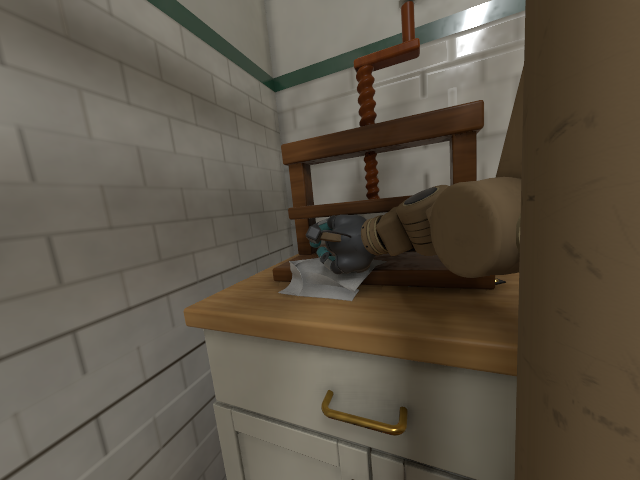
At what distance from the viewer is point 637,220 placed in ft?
0.149

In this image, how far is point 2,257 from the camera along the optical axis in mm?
306

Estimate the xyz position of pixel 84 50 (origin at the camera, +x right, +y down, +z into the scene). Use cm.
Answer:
(-38.7, -31.1, 38.9)

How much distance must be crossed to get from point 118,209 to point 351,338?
45.7 centimetres

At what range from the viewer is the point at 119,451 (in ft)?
1.358

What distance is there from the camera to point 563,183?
0.055 meters

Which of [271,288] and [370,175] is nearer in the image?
[271,288]

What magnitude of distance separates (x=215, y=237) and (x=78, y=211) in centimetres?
27.4

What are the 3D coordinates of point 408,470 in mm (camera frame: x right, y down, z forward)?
(117, 306, 315)

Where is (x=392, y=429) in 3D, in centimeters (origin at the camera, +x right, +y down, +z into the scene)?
(8.4, 22.0, 27.5)

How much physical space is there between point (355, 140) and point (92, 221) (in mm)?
501

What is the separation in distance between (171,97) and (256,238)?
42.0cm

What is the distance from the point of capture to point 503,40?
64.2cm

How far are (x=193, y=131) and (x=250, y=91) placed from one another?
31.4 cm

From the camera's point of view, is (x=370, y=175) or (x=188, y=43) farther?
(x=188, y=43)

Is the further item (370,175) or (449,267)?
(370,175)

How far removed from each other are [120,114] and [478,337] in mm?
653

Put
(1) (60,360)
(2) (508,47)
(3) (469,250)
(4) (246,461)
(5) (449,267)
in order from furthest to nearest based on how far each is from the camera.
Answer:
(2) (508,47) > (4) (246,461) > (1) (60,360) > (5) (449,267) > (3) (469,250)

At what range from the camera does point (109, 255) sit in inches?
16.17

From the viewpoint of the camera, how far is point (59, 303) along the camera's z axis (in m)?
0.352

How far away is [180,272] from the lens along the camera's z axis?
0.530m

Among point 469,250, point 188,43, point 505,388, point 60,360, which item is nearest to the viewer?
point 469,250

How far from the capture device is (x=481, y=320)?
11.08 inches
